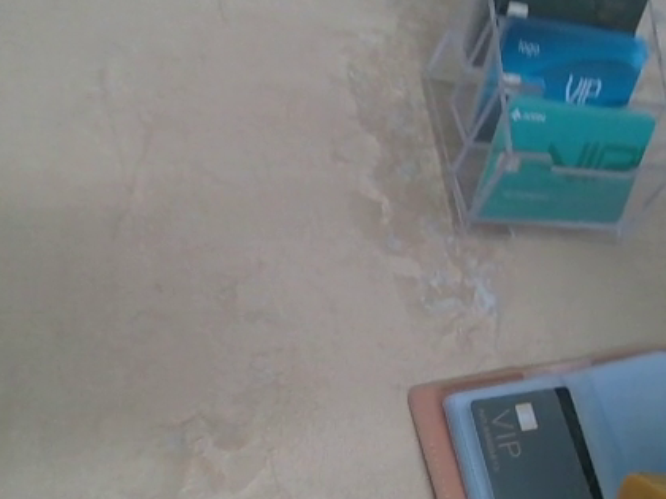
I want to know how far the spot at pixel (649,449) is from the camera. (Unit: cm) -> 28.7
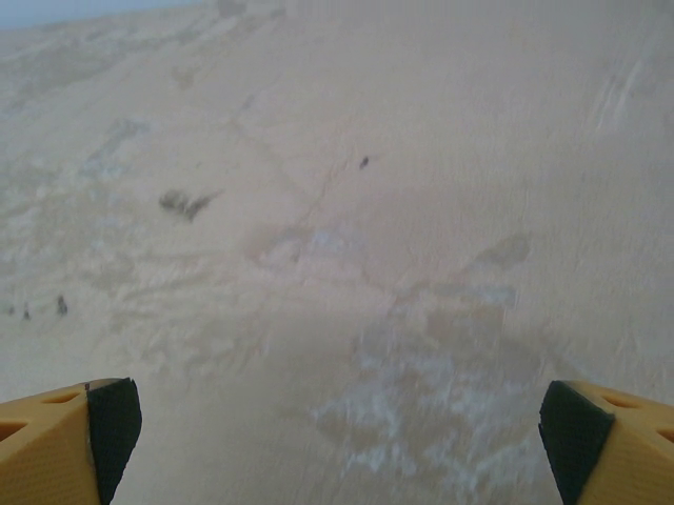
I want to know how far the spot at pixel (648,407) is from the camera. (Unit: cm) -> 7.6
